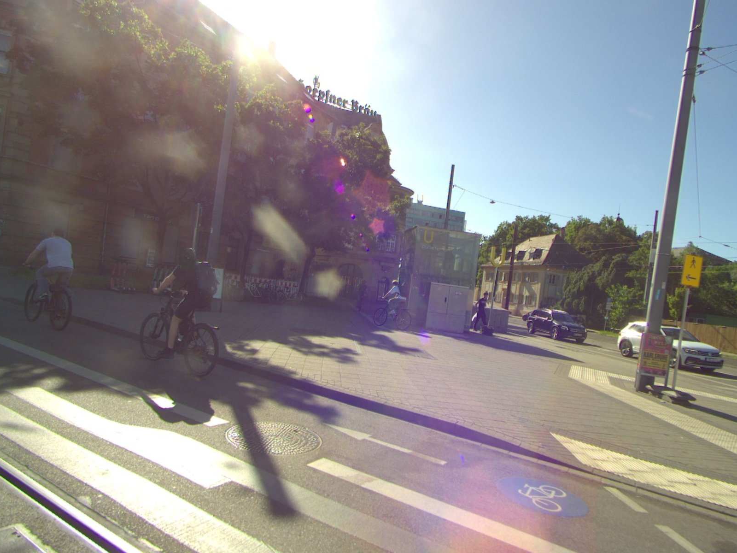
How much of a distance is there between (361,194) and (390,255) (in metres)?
21.3

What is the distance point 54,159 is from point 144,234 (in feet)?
19.5

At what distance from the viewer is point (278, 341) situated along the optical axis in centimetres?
978

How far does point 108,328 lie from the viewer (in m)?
9.11

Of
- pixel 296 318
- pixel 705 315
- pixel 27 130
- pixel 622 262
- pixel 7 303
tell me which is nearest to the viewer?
pixel 7 303

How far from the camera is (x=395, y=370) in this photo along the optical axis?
324 inches

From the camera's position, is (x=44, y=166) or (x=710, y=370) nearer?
(x=710, y=370)

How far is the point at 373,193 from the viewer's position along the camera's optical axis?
31254 mm

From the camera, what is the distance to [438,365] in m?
9.42

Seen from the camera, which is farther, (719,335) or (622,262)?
(622,262)

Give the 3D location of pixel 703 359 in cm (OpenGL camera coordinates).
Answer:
(1293, -309, -1712)

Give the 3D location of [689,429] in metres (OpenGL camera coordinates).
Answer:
(4.94, -2.27, -6.81)

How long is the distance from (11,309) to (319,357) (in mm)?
7370

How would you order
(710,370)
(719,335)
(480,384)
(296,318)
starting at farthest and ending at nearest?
(719,335) → (710,370) → (296,318) → (480,384)

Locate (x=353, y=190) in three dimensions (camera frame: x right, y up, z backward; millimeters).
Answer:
(-944, 5359, -29653)

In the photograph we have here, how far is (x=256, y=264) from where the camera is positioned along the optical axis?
119 feet

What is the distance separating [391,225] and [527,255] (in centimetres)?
4396

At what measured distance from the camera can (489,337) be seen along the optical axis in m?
19.2

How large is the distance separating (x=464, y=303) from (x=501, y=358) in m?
6.61

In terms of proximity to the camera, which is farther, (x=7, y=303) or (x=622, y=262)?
(x=622, y=262)

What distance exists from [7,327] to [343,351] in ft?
19.8

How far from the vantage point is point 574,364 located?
1304 cm

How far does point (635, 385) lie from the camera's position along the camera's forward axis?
425 inches
